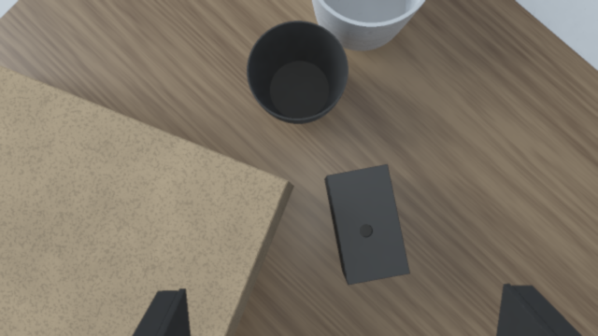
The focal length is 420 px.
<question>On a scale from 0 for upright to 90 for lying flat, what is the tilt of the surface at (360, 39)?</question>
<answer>6°</answer>
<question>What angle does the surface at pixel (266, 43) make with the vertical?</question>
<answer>5°</answer>
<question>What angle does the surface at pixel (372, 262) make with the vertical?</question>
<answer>90°</answer>
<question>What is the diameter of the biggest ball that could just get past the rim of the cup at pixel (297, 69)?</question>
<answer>2.6 inches</answer>
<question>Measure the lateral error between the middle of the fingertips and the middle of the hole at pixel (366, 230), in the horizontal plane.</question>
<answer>1.2 inches</answer>
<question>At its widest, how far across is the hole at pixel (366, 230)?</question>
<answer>0.3 inches</answer>
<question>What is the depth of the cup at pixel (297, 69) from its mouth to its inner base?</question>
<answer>2.0 inches</answer>
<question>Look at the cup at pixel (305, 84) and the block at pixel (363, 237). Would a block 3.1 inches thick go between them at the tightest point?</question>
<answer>no</answer>
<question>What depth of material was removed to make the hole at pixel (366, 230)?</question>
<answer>0.2 inches</answer>
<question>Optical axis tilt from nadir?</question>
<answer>5°</answer>
